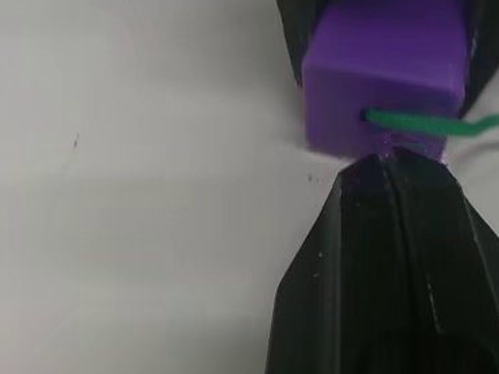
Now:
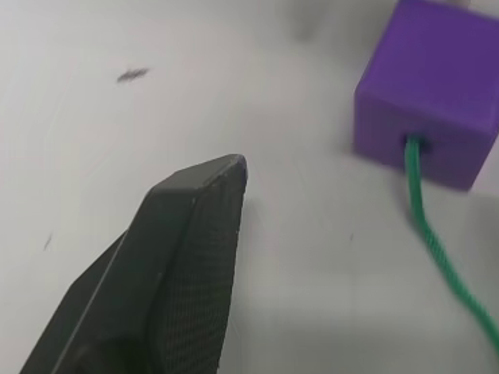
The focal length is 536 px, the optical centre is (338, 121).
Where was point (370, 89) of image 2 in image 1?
moved
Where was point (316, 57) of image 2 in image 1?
out of view
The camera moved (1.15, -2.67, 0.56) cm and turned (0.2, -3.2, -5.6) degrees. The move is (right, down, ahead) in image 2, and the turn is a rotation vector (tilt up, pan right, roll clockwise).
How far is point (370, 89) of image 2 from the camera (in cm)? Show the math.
In image 1: it moved, so can't triangulate
Depth ≈ 10.8 cm
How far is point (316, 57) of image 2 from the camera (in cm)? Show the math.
In image 1: out of view, so can't triangulate
Depth ≈ 14.1 cm
